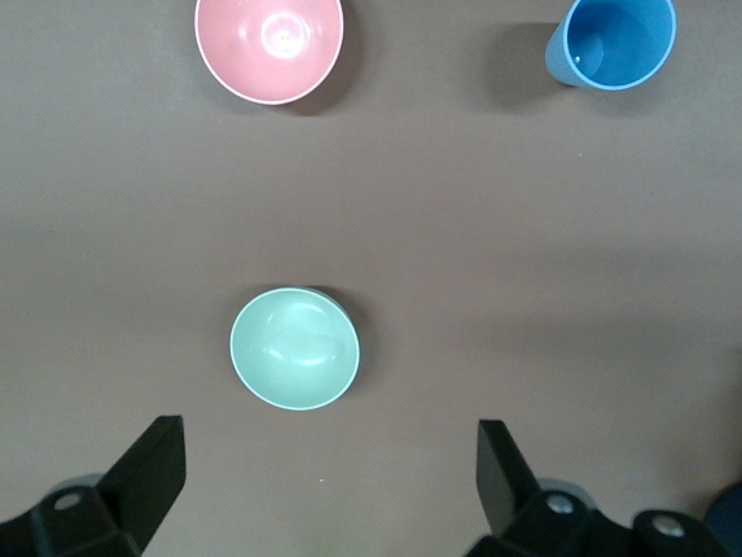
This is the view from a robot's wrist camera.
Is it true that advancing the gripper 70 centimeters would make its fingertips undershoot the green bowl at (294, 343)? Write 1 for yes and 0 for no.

0

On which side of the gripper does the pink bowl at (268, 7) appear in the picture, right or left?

left

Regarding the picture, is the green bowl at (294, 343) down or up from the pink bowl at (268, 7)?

down

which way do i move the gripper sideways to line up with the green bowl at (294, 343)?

left

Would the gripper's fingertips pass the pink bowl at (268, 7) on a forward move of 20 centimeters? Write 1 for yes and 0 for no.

0

